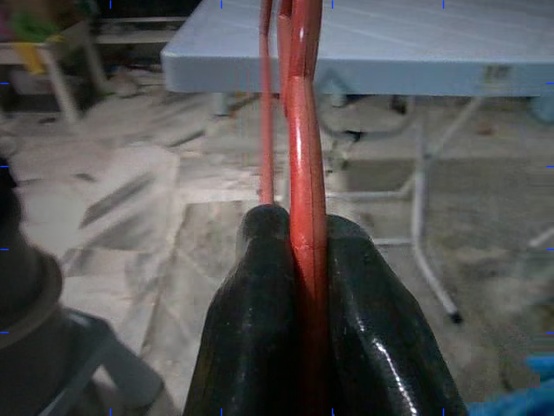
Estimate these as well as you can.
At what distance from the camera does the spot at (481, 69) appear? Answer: About 38.1 cm.
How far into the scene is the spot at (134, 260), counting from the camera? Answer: It's 110.6 cm away.
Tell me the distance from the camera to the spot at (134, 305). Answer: 98.1 cm, roughly.
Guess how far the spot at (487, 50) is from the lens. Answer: Approximately 41.0 cm.
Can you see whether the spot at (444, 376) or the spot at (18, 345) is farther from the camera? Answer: It would be the spot at (18, 345).
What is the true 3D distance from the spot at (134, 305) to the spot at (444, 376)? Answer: It's about 105.2 cm.
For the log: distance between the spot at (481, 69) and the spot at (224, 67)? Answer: I get 27.9 cm.
